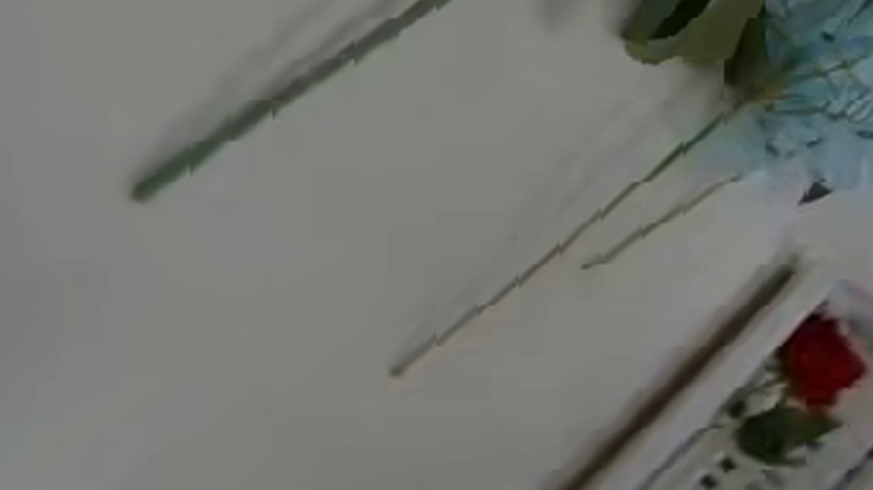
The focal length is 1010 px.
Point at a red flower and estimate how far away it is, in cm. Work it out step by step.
Pixel: (822, 357)
Endpoints: (790, 392), (847, 336)
Span in the image = √((847 − 790)² + (392 − 336)²) = 80 px
True span ≈ 7.1 cm
Depth = focal length × true span ÷ span in the image = 1010 × 7.1 ÷ 80 = 89.6 cm
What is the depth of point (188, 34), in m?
0.283
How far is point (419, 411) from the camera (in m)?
0.538
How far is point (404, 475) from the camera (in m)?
0.577
